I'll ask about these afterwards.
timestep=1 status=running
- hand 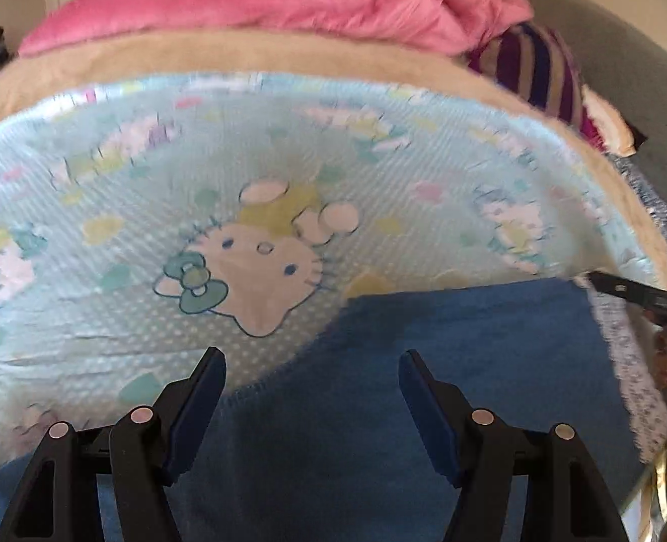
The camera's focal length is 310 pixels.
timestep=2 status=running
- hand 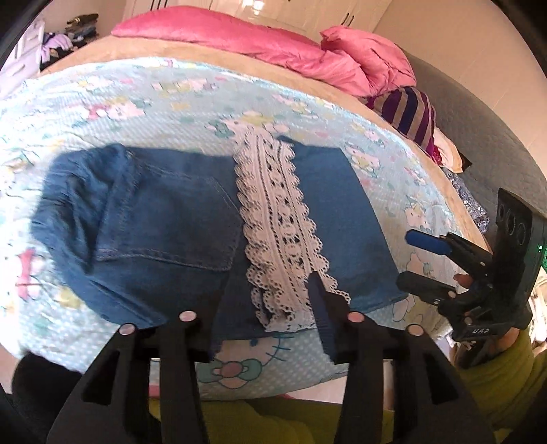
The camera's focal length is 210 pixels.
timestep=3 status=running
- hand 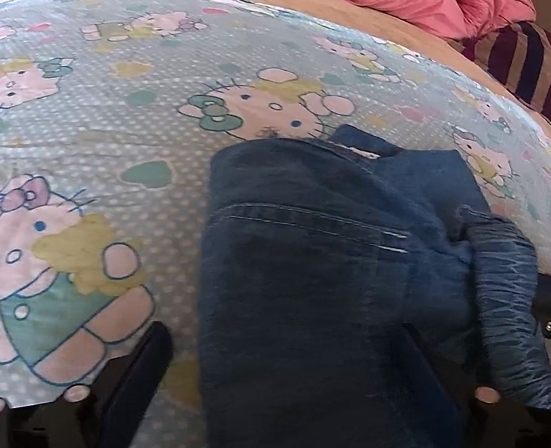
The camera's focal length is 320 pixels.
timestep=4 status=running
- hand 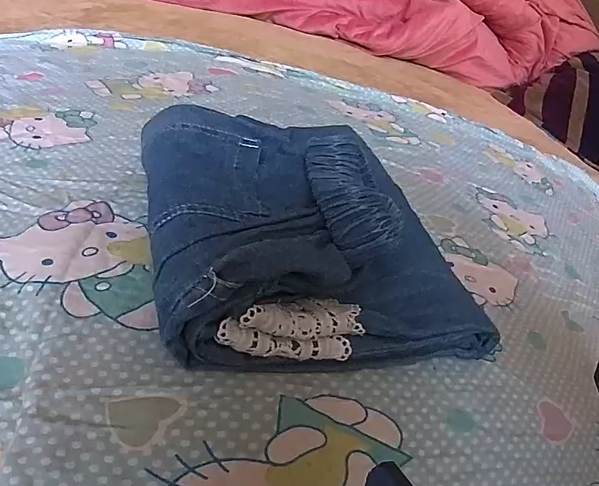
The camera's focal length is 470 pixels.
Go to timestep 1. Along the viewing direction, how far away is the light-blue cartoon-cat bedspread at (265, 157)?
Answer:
9 inches
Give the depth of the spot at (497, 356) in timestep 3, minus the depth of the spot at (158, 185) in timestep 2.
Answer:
-3 inches
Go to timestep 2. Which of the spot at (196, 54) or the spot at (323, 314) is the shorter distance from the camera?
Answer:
The spot at (323, 314)
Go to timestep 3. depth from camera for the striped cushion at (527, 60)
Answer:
24 inches
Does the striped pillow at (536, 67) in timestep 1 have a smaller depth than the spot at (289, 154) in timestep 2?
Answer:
No
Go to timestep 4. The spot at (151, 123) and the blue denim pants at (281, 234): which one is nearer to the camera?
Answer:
The blue denim pants at (281, 234)
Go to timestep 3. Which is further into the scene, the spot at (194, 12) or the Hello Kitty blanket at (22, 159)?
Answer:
The spot at (194, 12)
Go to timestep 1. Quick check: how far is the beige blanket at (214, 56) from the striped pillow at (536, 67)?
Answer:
32 inches
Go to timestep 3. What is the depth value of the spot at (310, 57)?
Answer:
12 inches
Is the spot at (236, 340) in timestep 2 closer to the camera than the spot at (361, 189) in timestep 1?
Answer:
Yes
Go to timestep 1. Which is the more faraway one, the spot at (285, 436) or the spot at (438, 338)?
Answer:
The spot at (438, 338)
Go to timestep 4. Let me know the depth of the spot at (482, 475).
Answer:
8 inches
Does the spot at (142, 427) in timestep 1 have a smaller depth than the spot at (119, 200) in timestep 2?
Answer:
Yes
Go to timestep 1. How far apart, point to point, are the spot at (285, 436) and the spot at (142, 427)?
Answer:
3 inches
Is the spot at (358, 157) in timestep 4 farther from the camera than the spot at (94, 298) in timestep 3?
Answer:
Yes
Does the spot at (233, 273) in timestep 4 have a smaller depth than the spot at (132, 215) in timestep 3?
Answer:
No
